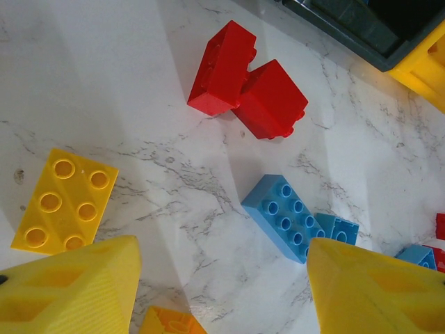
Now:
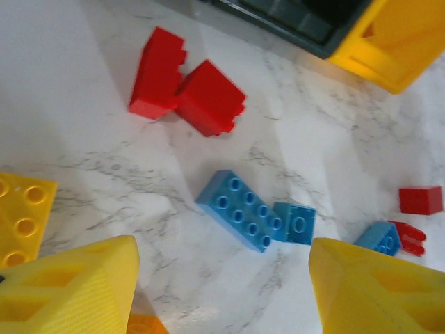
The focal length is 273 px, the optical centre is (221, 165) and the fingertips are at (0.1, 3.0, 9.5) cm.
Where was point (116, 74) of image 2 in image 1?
[180, 66]
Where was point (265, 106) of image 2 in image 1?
[317, 114]
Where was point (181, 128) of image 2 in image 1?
[235, 127]
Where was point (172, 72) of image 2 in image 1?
[240, 69]
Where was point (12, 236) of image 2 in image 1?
[73, 220]
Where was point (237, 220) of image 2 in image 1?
[283, 228]
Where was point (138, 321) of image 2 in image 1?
[176, 319]
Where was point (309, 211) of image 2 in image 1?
[352, 226]
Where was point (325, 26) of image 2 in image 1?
[391, 37]
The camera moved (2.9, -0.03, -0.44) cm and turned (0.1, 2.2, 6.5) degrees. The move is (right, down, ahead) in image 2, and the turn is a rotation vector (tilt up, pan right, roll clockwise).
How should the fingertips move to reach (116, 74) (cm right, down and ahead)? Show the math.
In image 1: (180, 66)
Lens distortion: small
Corrected for the turn = (180, 66) rotated by (-0.1, -2.2, -6.5) degrees = (158, 72)
Disparity in x = 158 - 116 = 42 px
Pixels from centre = 158 - 221 = -63 px
Depth = (focal length × move right - pixels from centre × move ahead) / disparity = (273 × 2.9 - (-63) × (-0.44)) / 42 = (791.7 - 27.72) / 42 = 763.98 / 42 = 18.2 cm
Right of the camera = (x - centre x) × depth / focal length = (116 - 221) × 18.2 / 273 = -7.0 cm
Down from the camera = (y - centre y) × depth / focal length = (74 - 165) × 18.2 / 273 = -6.1 cm
Offset = (right, down, depth) - fingertips = (-7.0, -6.1, 18.2) - (0.1, 3.0, 9.5) = (-7.1, -9.1, 8.7) cm
Between the fingers? no
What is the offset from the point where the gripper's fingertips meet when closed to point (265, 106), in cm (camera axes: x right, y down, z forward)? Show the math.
In image 1: (317, 114)
Lens distortion: small
Corrected for the turn = (317, 114) rotated by (-0.1, -2.2, -6.5) degrees = (299, 105)
Disparity in x = 299 - 265 = 34 px
Pixels from centre = 299 - 221 = 78 px
Depth = (focal length × move right - pixels from centre × move ahead) / disparity = (273 × 2.9 - 78 × (-0.44)) / 34 = (791.7 - (-34.32)) / 34 = 826.02 / 34 = 24.3 cm
Right of the camera = (x - centre x) × depth / focal length = (265 - 221) × 24.3 / 273 = 3.9 cm
Down from the camera = (y - centre y) × depth / focal length = (106 - 165) × 24.3 / 273 = -5.3 cm
Offset = (right, down, depth) - fingertips = (3.9, -5.3, 24.3) - (0.1, 3.0, 9.5) = (3.8, -8.3, 14.8) cm
Between the fingers? no
